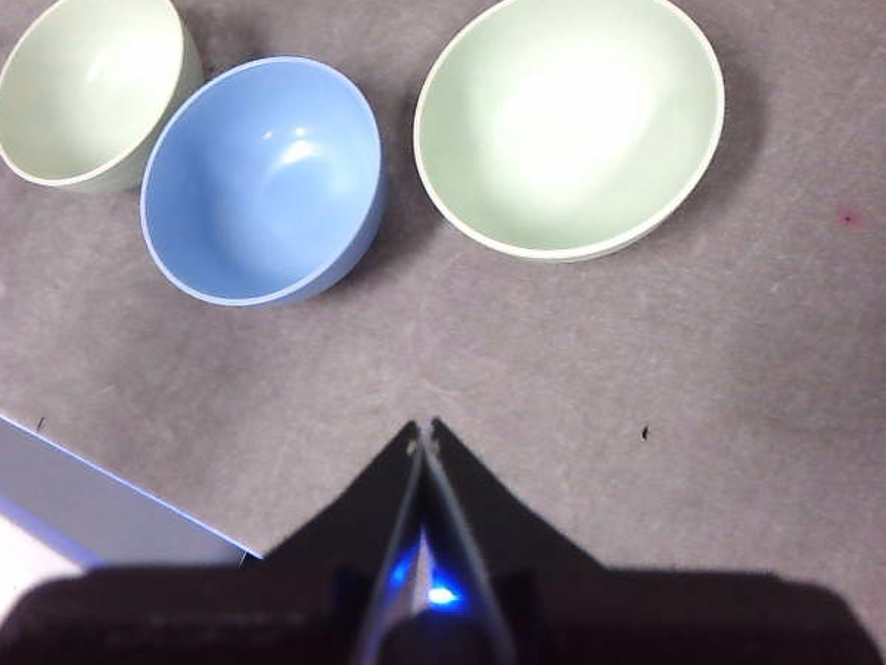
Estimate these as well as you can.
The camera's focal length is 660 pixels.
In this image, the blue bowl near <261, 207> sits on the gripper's left.
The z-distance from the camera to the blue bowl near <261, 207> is 0.396 metres.
